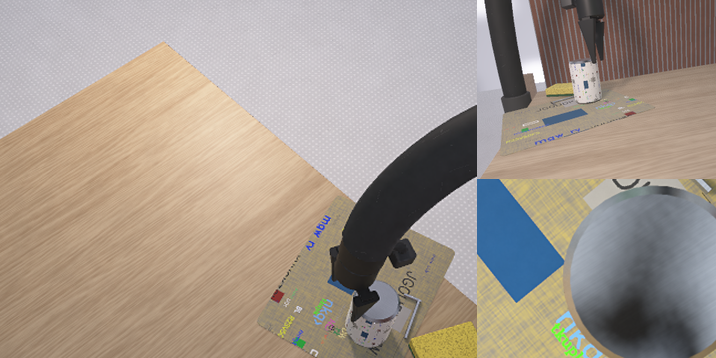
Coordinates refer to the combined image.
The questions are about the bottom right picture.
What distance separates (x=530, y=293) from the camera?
0.249 meters

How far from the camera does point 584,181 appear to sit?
236 millimetres

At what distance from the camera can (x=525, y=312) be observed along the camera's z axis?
25.1cm

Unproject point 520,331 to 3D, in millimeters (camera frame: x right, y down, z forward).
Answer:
(-56, 47, 252)

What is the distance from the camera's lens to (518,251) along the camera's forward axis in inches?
9.77

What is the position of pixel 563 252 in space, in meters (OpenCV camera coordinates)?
(-0.024, -0.012, 0.243)

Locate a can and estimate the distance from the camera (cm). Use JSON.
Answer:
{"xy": [655, 277], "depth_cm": 12.4}

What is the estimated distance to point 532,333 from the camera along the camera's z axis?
0.823ft

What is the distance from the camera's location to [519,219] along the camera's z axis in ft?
0.808

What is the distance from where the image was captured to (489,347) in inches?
10.12

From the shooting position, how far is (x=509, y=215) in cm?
24.7
